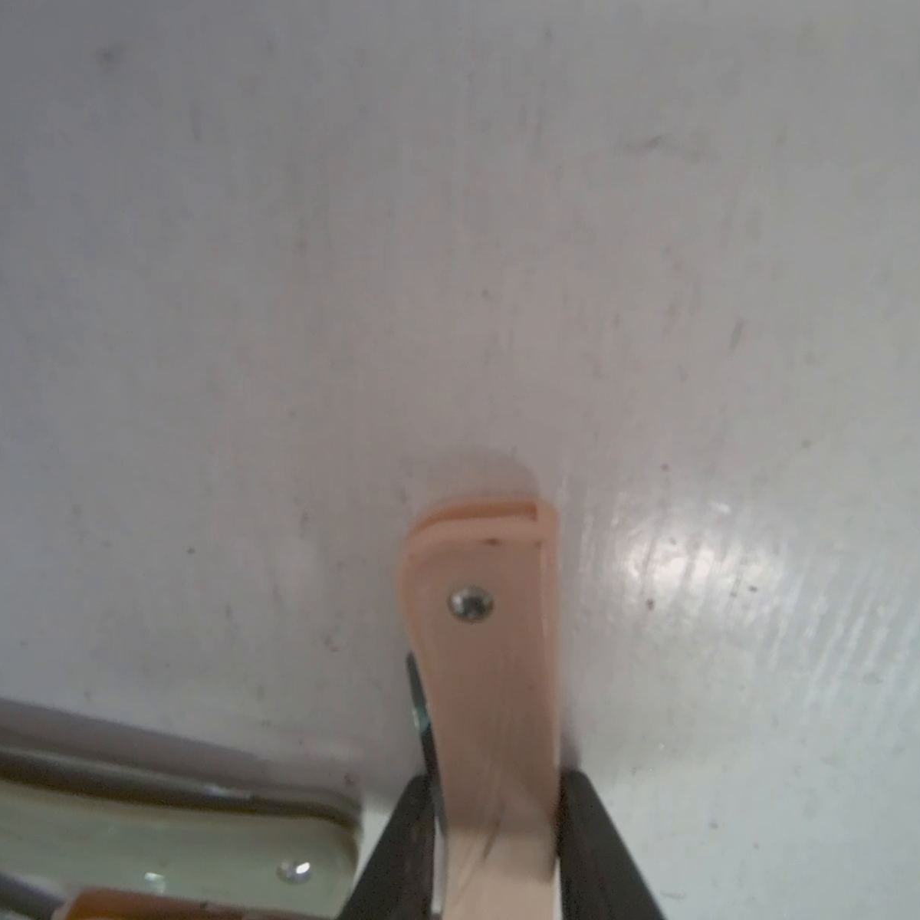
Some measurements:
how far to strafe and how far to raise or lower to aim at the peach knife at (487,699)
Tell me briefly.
It needs 5 millimeters to the right and 30 millimeters up.

